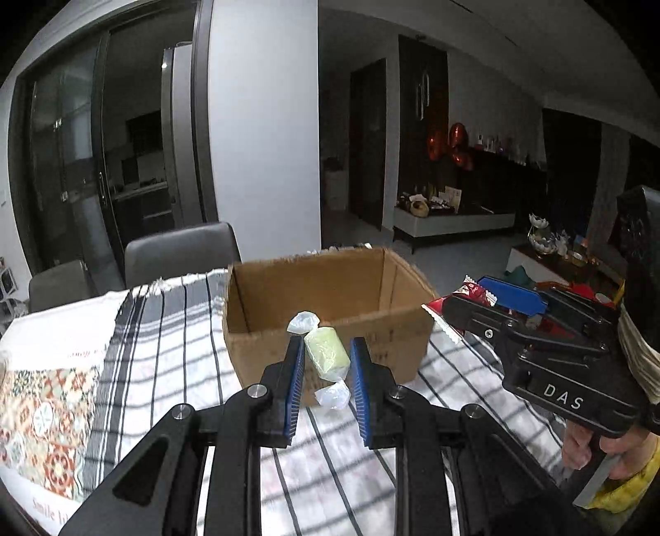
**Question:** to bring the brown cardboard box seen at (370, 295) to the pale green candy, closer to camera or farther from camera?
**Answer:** Closer.

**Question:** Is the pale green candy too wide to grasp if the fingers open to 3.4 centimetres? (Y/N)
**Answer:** N.

